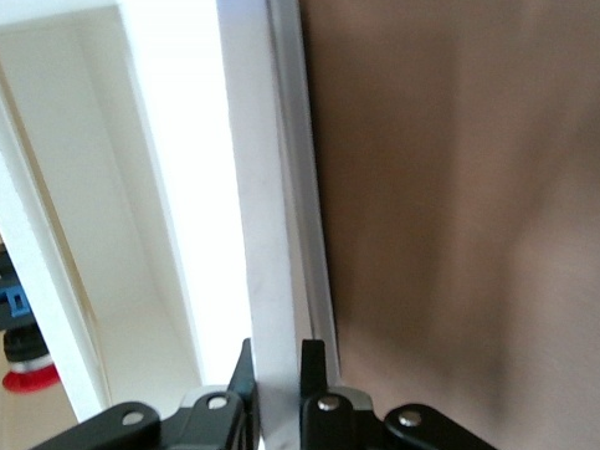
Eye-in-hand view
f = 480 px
Compute the depth of the surface at 285,86 in camera coordinates. Round it. Spell it out.

twenty-five centimetres

Range to the surface at 569,398? Round it. Spell it out.

seventeen centimetres

Give me the range from the camera to the surface at 280,233. Round it. Spell it out.

twelve centimetres

dist the surface at 569,398 to the surface at 165,116? Round it. Spell it out.

twenty-two centimetres

How far is the surface at 165,116 from where the picture was taken? Round it. Spell it out.

twenty-five centimetres

So how far away from us is the surface at 562,387 in this picture? Round it. Spell it out.

seventeen centimetres

which is deeper the surface at 263,100 or the surface at 90,356

the surface at 90,356

need distance the surface at 285,86 to the surface at 562,387
Round it. Spell it out.

nineteen centimetres

